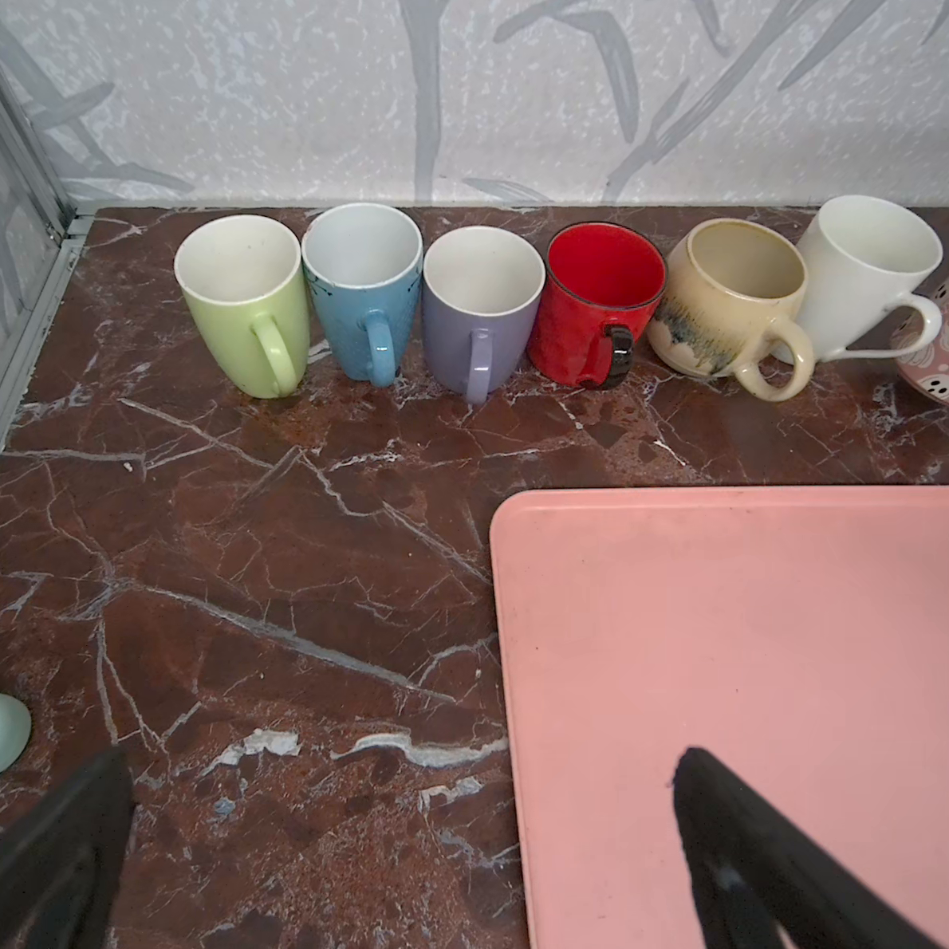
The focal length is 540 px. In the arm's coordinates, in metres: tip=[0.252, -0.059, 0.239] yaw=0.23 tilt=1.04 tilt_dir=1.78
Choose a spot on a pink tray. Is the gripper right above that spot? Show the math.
Pink tray: pixel (866, 639)
Going straight down, the gripper lands at: (395, 822)
Gap right in the image ≈ 0.298 m
Gap up in the image ≈ 0.092 m
Image right, in the arm's axes = (cos(yaw), sin(yaw)) = (cos(0.23), sin(0.23)) = (0.974, 0.228)
Image up, in the arm's axes = (-sin(yaw), cos(yaw)) = (-0.228, 0.974)
Move = gap right × image right + gap up × image up = 0.298 × (0.974, 0.228) + 0.092 × (-0.228, 0.974) = (0.269, 0.158) m
Goal = tip + move = (0.252, -0.059) + (0.269, 0.158) = (0.521, 0.099) m
Distance to move = √(0.269² + 0.158²) = 0.312 m
Lined up (within 0.02 m)? 0.312 ≥ 0.02, so no
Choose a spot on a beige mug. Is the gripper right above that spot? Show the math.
Beige mug: pixel (733, 297)
Going straight down, the gripper lands at: (395, 822)
Gap right in the image ≈ 0.226 m
Gap up in the image ≈ 0.285 m
Image right, in the arm's axes = (cos(yaw), sin(yaw)) = (cos(0.23), sin(0.23)) = (0.974, 0.228)
Image up, in the arm's axes = (-sin(yaw), cos(yaw)) = (-0.228, 0.974)
Move = gap right × image right + gap up × image up = 0.226 × (0.974, 0.228) + 0.285 × (-0.228, 0.974) = (0.155, 0.329) m
Goal = tip + move = (0.252, -0.059) + (0.155, 0.329) = (0.407, 0.270) m
Distance to move = √(0.155² + 0.329²) = 0.364 m
Lined up (within 0.02 m)? 0.364 ≥ 0.02, so no
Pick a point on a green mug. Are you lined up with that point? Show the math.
Green mug: pixel (238, 257)
Going straight down, the gripper lands at: (395, 822)
Gap right in the image ≈ -0.117 m
Gap up in the image ≈ 0.324 m
Image right, in the arm's axes = (cos(yaw), sin(yaw)) = (cos(0.23), sin(0.23)) = (0.974, 0.228)
Image up, in the arm's axes = (-sin(yaw), cos(yaw)) = (-0.228, 0.974)
Move = gap right × image right + gap up × image up = -0.117 × (0.974, 0.228) + 0.324 × (-0.228, 0.974) = (-0.188, 0.289) m
Goal = tip + move = (0.252, -0.059) + (-0.188, 0.289) = (0.064, 0.230) m
Distance to move = √((-0.188)² + 0.289²) = 0.345 m
Lined up (within 0.02 m)? 0.345 ≥ 0.02, so no
